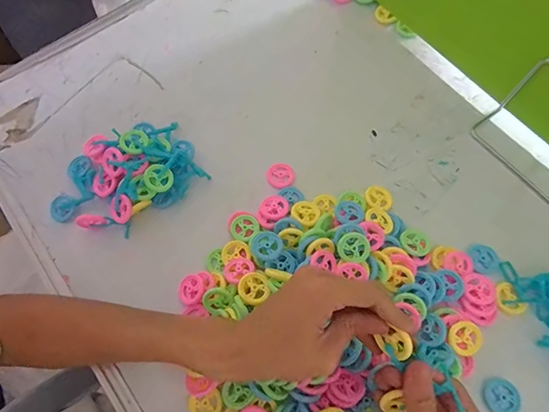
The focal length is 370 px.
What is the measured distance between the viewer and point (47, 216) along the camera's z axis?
39.0cm

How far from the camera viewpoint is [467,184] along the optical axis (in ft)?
1.395

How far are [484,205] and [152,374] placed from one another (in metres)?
0.430

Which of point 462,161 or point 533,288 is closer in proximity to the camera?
point 533,288

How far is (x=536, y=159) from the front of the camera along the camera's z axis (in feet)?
1.440

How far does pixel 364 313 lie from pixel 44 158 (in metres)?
0.394

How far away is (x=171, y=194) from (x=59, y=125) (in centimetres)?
18.4

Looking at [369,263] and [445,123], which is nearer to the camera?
[369,263]

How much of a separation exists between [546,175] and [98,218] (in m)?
0.483

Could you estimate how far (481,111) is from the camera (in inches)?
18.00

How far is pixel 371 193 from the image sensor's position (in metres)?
0.409

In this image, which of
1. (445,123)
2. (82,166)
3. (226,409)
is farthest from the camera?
(445,123)

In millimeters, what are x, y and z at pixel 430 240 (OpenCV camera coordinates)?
(157, 35, 393)

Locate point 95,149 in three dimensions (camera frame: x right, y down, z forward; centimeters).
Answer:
(-20.2, -6.4, 40.8)

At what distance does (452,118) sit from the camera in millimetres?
457

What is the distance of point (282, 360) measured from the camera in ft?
0.838

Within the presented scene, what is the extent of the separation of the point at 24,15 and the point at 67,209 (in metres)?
0.767

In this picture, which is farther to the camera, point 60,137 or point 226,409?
point 60,137

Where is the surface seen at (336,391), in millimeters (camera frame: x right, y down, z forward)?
(53, 159, 326)

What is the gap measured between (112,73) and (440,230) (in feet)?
1.430

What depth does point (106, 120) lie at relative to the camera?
440 mm

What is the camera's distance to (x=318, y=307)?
25.1 centimetres

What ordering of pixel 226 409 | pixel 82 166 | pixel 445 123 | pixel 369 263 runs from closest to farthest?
pixel 226 409, pixel 369 263, pixel 82 166, pixel 445 123
